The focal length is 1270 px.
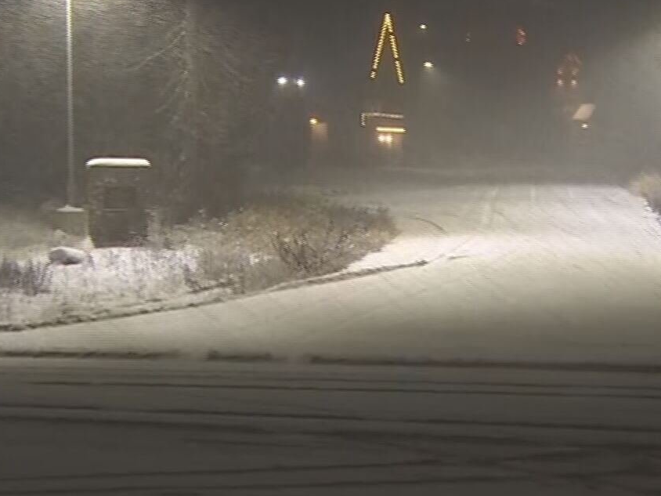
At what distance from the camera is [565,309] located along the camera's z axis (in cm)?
1697

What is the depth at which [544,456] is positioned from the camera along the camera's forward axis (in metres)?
9.14

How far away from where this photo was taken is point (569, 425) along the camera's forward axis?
33.5 feet

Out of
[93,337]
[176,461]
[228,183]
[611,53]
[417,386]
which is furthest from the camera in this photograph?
[611,53]

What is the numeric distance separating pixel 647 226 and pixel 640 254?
488 cm

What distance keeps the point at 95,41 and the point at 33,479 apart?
2563 cm

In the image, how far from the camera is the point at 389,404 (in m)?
11.1

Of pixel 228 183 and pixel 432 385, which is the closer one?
pixel 432 385

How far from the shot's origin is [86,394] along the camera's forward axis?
11.7 m

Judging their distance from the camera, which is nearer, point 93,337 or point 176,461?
point 176,461

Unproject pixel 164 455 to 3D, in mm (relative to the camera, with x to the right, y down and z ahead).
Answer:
(-1198, 1492, 9146)

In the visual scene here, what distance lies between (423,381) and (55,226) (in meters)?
17.7

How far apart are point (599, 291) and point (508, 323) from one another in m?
3.03

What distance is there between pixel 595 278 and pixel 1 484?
13.0 m

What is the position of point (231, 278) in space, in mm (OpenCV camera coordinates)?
(-1532, 470, 19597)

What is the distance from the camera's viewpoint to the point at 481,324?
626 inches

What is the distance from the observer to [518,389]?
39.1 ft

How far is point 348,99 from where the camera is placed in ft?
242

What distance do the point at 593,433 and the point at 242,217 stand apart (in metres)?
18.9

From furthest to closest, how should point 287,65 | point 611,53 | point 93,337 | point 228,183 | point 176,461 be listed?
point 611,53 → point 287,65 → point 228,183 → point 93,337 → point 176,461

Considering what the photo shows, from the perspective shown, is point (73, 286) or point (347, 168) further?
point (347, 168)

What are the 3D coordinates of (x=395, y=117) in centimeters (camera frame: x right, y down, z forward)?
(372, -750, 7313)

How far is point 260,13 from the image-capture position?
115 ft
